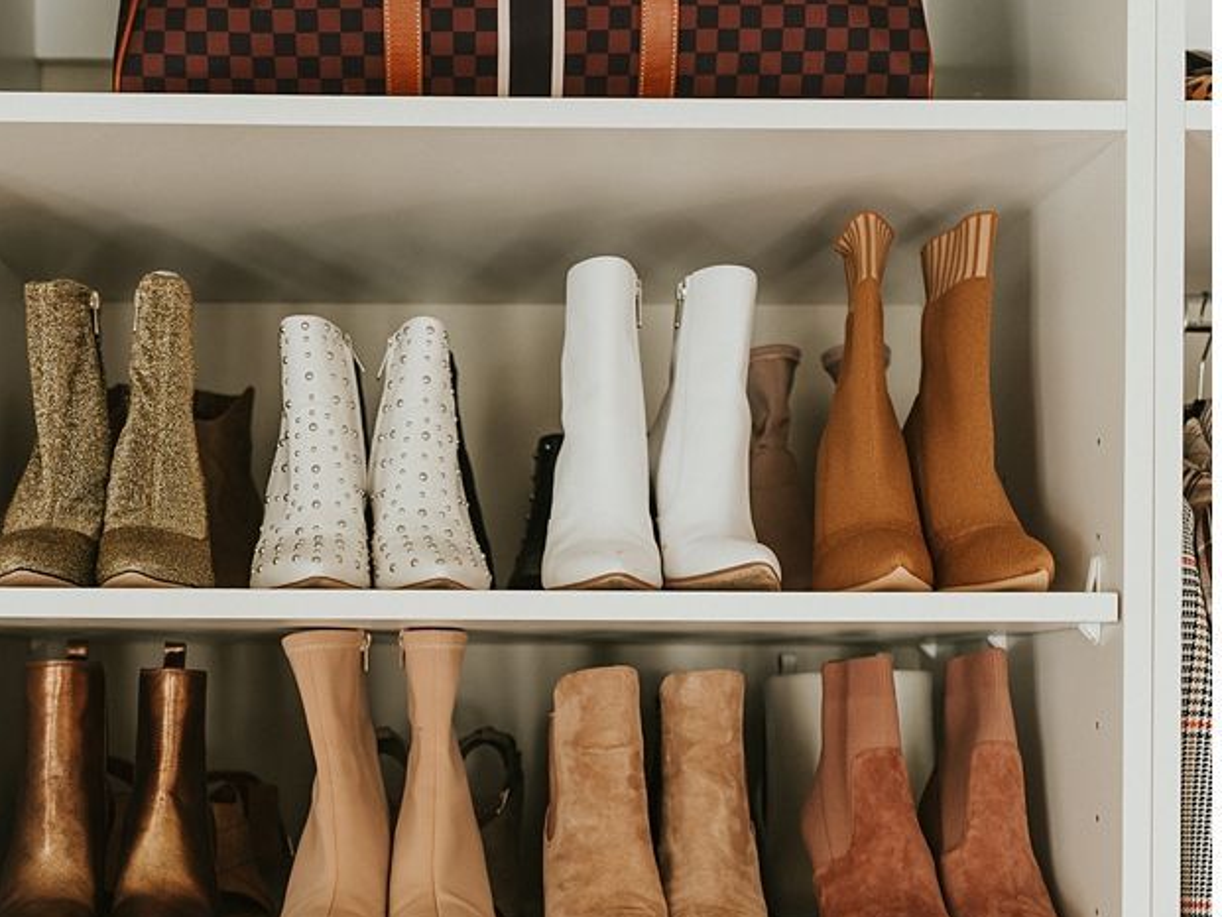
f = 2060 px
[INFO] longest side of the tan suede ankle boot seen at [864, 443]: 0.24 m.
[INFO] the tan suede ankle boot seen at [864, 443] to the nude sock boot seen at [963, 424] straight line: 0.06 m.
